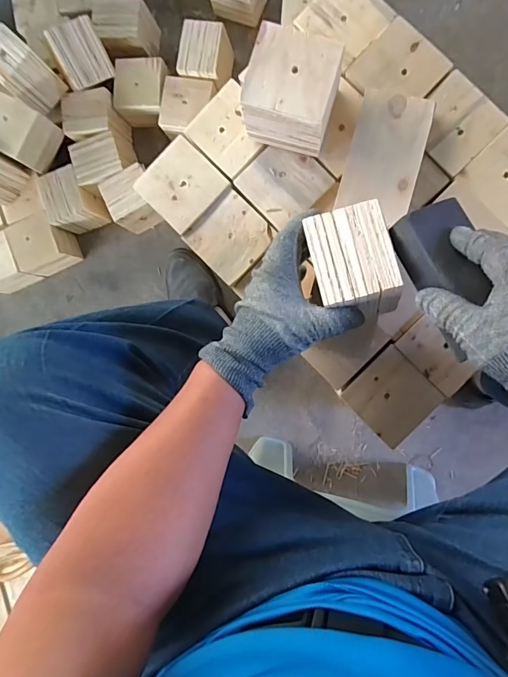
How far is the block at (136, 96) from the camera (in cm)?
81.0
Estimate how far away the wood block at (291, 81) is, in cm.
46.4
